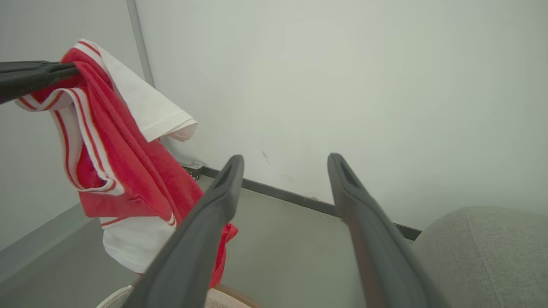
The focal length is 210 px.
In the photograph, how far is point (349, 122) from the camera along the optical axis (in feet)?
1.91

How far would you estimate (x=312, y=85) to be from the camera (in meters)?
0.58

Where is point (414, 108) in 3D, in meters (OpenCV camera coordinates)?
(0.333, -0.105, 0.502)

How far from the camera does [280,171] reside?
0.77m

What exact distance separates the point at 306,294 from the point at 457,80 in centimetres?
60.4

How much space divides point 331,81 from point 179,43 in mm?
511

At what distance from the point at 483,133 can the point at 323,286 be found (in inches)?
20.78

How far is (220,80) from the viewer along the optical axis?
0.69m

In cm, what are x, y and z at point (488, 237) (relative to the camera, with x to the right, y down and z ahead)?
(29.6, 11.8, 28.3)

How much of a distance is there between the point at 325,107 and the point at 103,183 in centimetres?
51.9

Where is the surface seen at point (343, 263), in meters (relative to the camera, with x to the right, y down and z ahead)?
(0.196, 0.315, 0.601)

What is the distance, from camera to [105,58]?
0.696ft

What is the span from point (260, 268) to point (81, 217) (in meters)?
0.63

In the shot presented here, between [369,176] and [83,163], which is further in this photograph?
[369,176]

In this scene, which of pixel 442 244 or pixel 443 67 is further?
pixel 443 67

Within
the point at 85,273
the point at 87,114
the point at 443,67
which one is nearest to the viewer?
the point at 87,114

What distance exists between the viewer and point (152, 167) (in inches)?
9.30

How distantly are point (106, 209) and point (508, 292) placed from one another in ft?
1.51

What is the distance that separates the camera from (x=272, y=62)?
1.950ft

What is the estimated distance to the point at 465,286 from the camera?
256 mm

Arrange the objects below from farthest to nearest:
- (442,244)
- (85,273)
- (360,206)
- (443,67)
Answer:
(85,273) > (443,67) > (442,244) > (360,206)

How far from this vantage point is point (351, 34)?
486 millimetres

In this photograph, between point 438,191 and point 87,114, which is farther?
point 438,191
